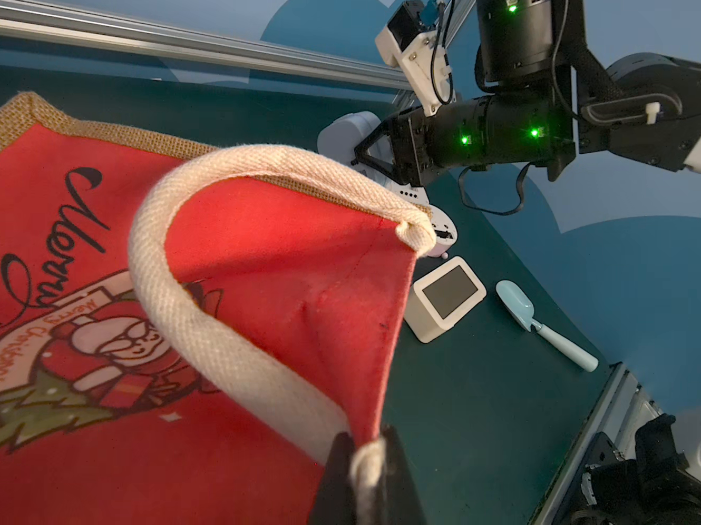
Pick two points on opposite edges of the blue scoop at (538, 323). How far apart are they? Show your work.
Actual span: about 21.0 cm
Endpoints: (496, 284), (590, 371)
Span in the image = sqrt((590 - 496)^2 + (371 - 284)^2) = 128 px
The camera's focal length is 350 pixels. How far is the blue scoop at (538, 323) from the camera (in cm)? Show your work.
Distance from the camera = focal length * actual span / span in the image = 350 * 21.0 / 128 = 57.4 cm
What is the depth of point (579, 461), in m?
0.474
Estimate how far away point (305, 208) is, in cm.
17.6
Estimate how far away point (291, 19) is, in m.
0.585
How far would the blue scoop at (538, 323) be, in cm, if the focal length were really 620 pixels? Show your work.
Distance from the camera = focal length * actual span / span in the image = 620 * 21.0 / 128 = 101.7 cm
